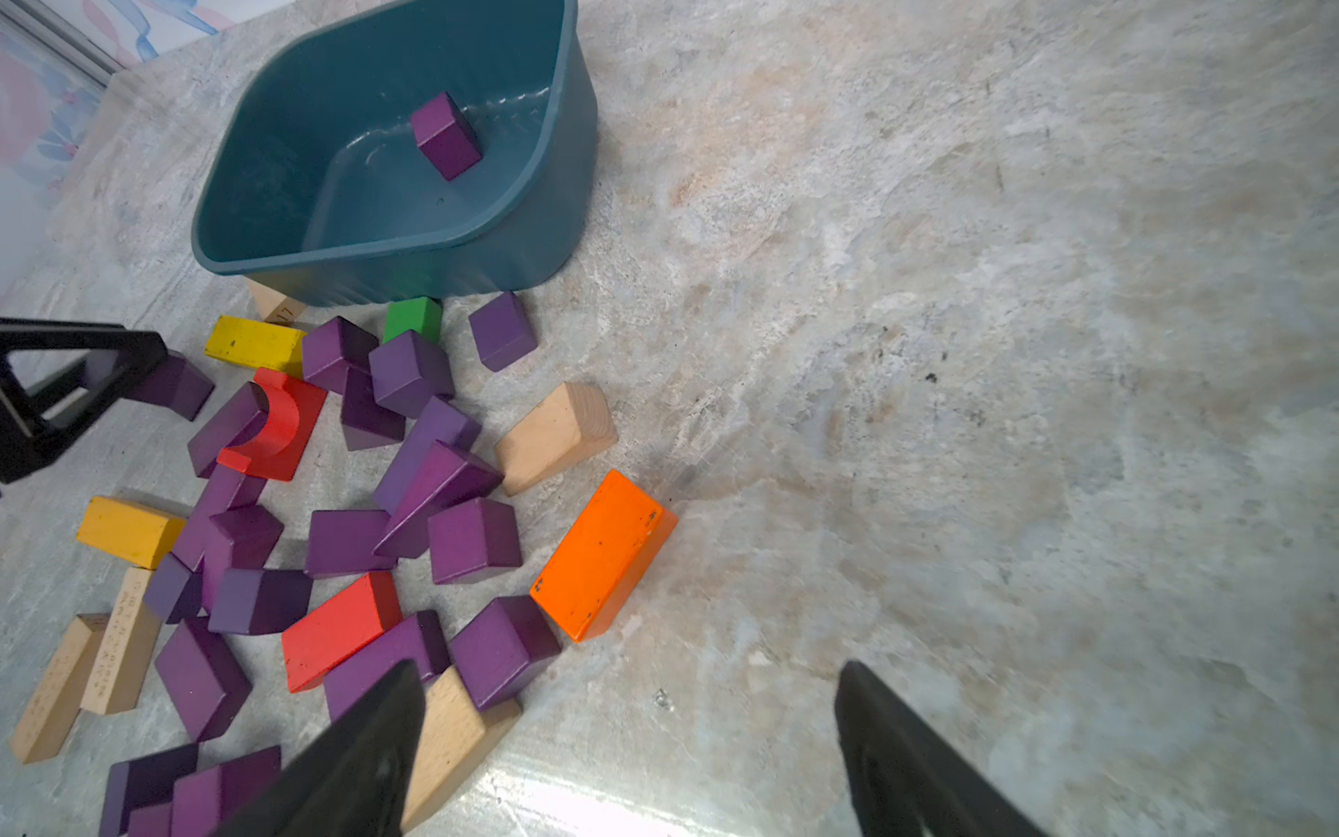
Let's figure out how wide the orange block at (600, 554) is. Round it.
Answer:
Maybe 4 centimetres.
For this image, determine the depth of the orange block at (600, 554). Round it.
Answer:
It's about 21 centimetres away.
